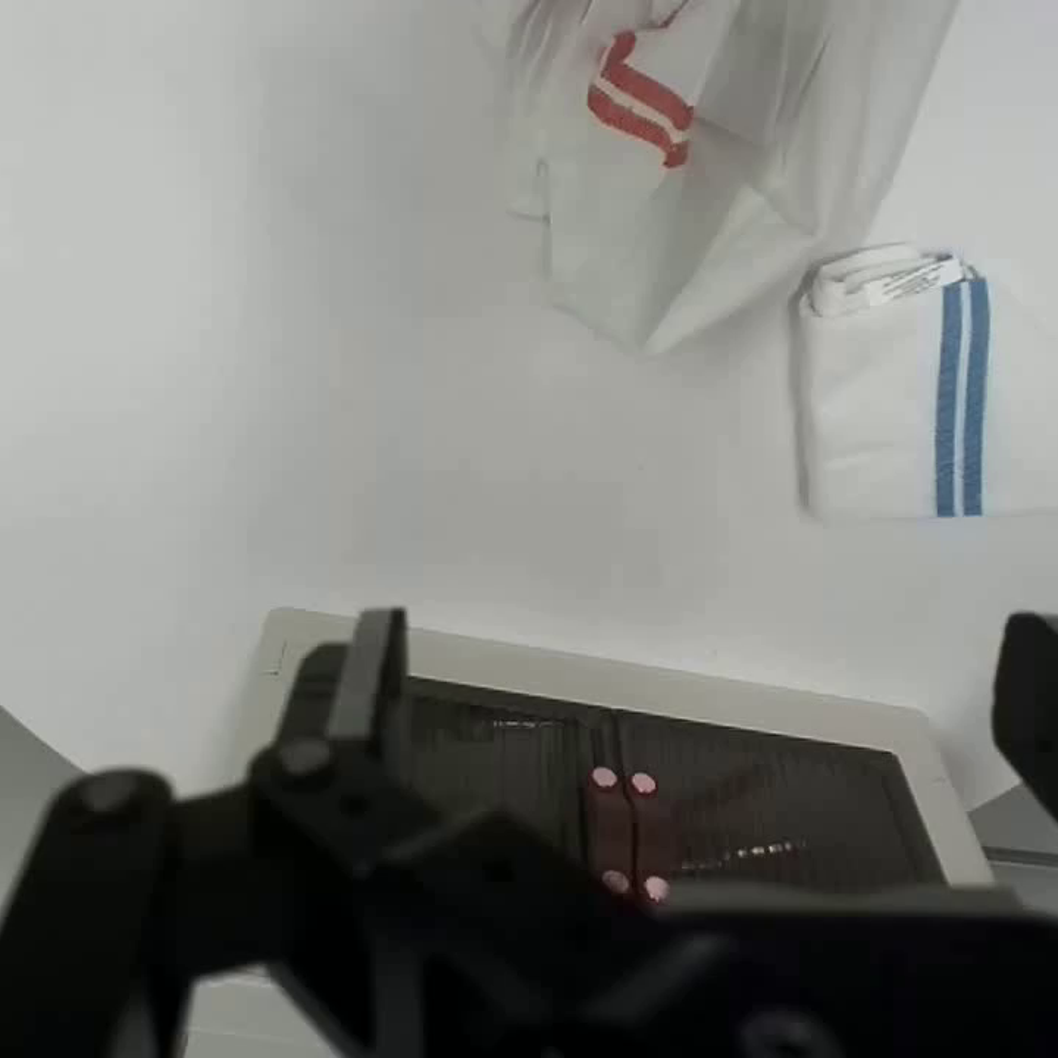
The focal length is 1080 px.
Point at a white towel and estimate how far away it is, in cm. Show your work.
Pixel: (947, 420)
Edges: (946, 255), (949, 515)
Apparent size = sqrt((949 - 946)^2 + (515 - 255)^2) = 260 px
Real size ≈ 15.0 cm
Distance from the camera = focal length * real size / apparent size = 1080 * 15.0 / 260 = 62.3 cm
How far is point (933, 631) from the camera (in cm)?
73.9
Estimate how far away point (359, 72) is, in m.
0.544
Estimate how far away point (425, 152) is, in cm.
56.4
